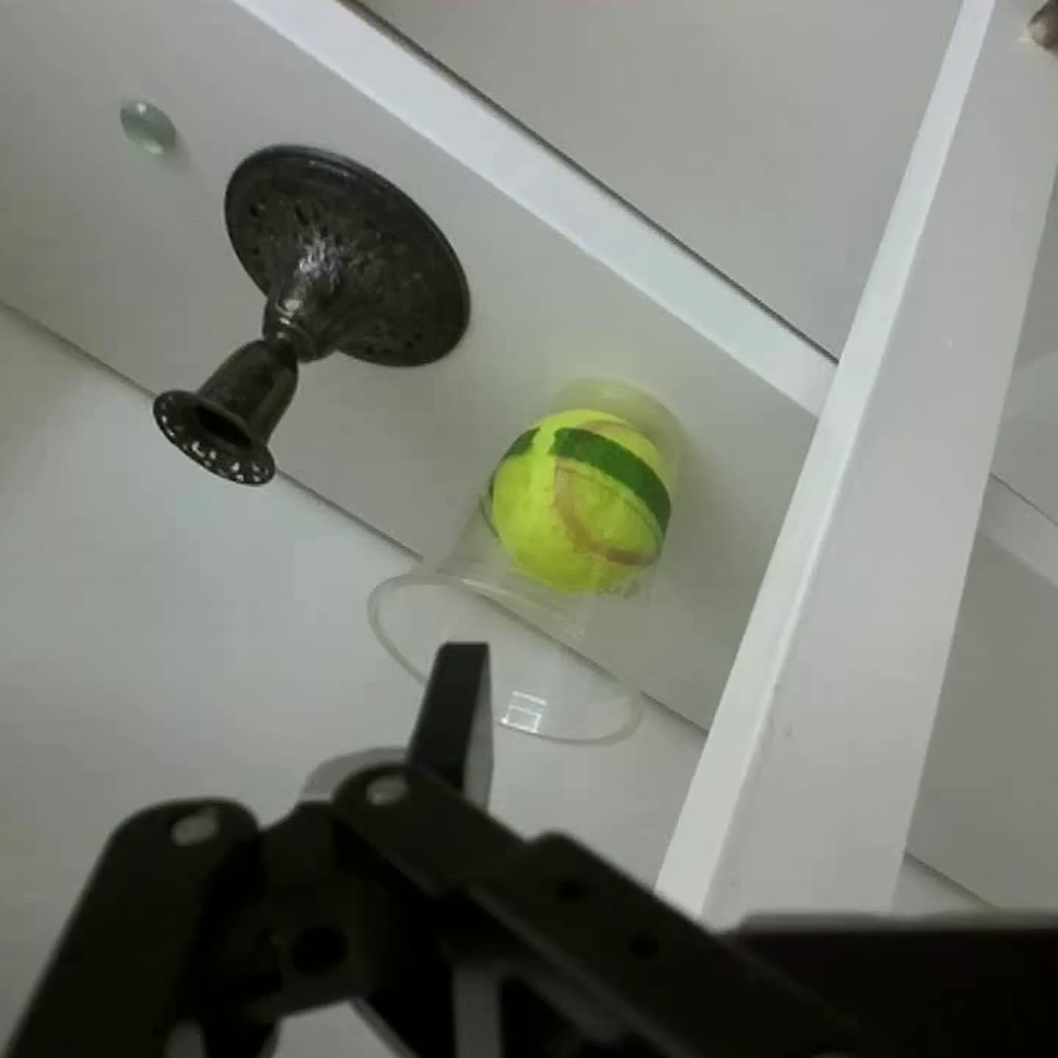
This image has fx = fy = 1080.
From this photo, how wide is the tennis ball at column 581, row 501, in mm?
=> 61 mm
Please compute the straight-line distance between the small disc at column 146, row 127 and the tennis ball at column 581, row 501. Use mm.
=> 189 mm
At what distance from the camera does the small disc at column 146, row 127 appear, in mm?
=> 354 mm
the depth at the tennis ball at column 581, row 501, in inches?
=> 14 in
